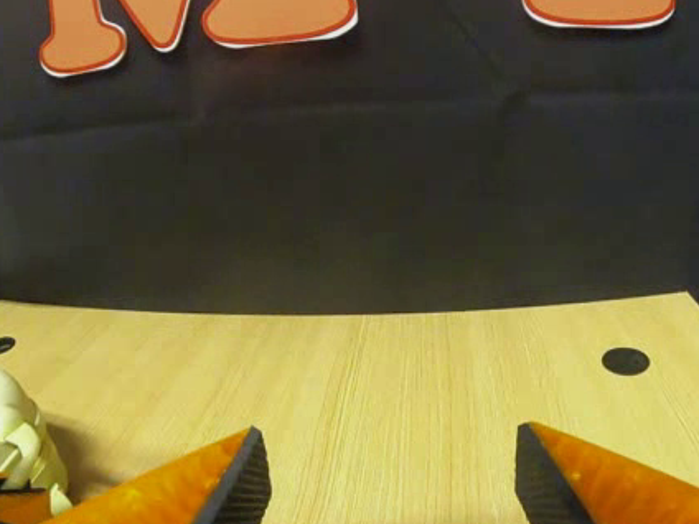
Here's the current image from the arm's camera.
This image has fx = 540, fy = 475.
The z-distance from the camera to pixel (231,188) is 0.569 m.
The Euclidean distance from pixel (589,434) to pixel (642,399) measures 0.074 m.
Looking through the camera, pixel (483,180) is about 0.530 m away.
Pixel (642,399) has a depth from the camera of 0.444 m.
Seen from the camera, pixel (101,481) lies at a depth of 0.432 m.
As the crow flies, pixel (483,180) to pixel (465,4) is 0.205 m.
